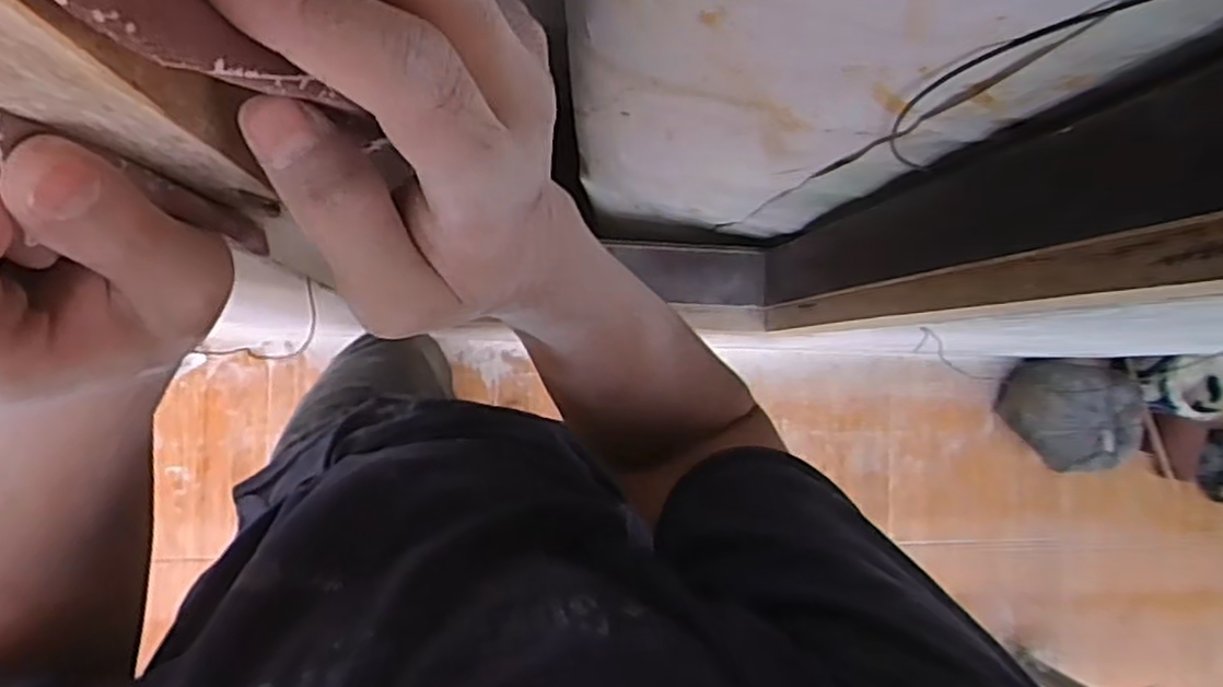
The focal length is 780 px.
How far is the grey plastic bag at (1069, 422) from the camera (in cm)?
136.1
